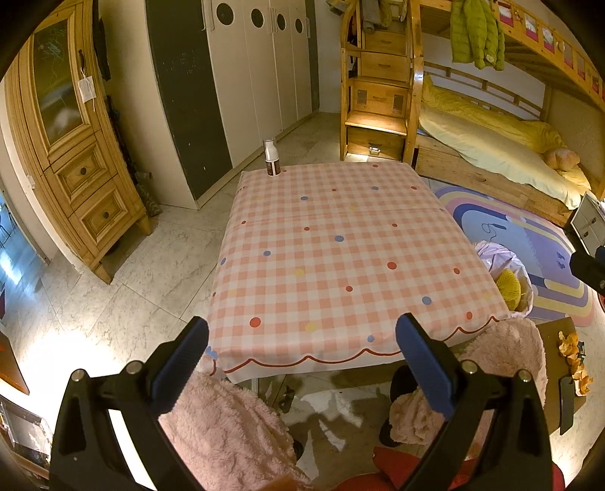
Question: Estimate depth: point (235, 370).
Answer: Point (235, 370) sits about 260 millimetres away.

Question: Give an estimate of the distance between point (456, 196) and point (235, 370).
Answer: Around 1486 millimetres, point to point.

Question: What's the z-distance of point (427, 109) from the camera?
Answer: Maybe 1256 millimetres.

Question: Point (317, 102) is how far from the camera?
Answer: Roughly 2344 millimetres.

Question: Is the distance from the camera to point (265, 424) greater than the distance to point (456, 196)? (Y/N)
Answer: N

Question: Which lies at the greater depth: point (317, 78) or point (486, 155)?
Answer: It's point (317, 78).

